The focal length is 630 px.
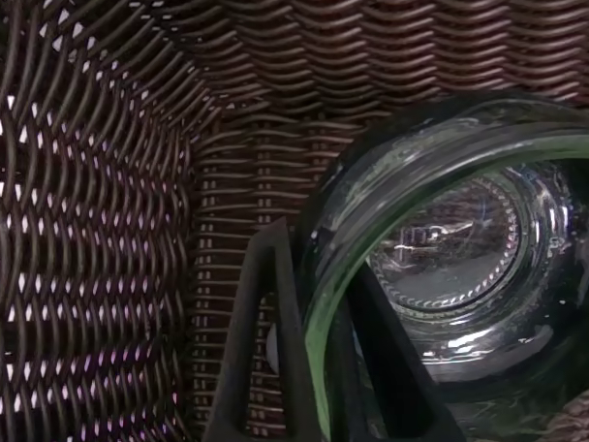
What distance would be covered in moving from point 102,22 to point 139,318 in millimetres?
95

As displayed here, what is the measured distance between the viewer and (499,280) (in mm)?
131

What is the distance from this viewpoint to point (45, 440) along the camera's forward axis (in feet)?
0.542

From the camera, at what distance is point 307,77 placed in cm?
21.7

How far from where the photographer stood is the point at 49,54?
0.574 feet

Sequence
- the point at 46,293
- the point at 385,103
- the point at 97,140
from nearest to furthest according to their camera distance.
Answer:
the point at 46,293
the point at 97,140
the point at 385,103

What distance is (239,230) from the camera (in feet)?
0.770

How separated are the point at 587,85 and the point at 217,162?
0.128 metres

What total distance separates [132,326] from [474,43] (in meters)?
0.139

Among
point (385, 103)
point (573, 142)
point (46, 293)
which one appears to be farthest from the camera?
point (385, 103)

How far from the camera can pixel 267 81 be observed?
221 millimetres

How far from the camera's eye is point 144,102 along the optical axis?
0.214 metres

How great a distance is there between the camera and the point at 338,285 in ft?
0.320

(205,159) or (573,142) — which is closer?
(573,142)

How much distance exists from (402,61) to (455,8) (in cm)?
2.7

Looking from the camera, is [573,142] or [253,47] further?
[253,47]

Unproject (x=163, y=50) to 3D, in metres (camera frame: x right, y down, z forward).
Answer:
(-0.042, -0.054, 0.203)

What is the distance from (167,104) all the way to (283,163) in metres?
0.047

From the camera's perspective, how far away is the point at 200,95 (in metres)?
0.228

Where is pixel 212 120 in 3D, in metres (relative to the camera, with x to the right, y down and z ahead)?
(-0.032, -0.038, 0.240)

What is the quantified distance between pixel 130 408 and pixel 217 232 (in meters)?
0.073

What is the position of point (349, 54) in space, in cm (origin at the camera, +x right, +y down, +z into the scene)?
(1.7, -5.2, 20.4)

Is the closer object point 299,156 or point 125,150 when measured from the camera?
point 125,150
